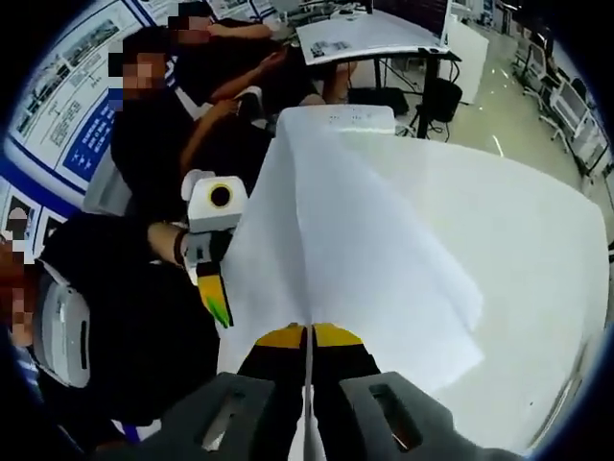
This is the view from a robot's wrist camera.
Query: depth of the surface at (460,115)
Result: 43.5 inches.
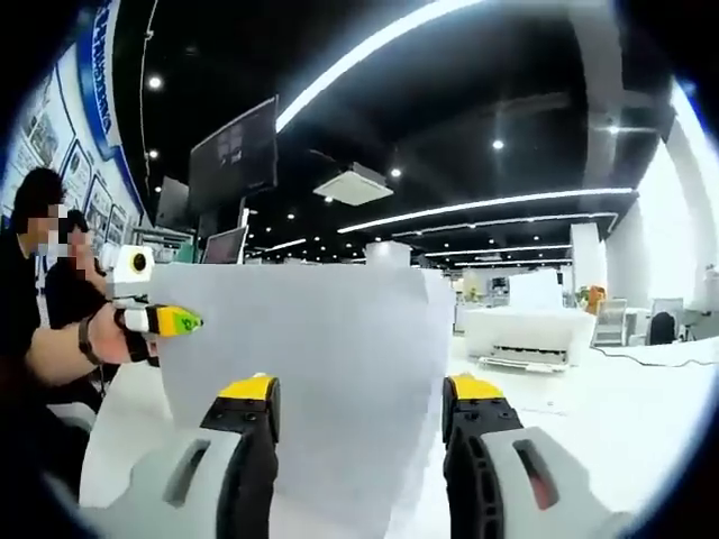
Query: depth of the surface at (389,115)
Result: 87.3 inches.
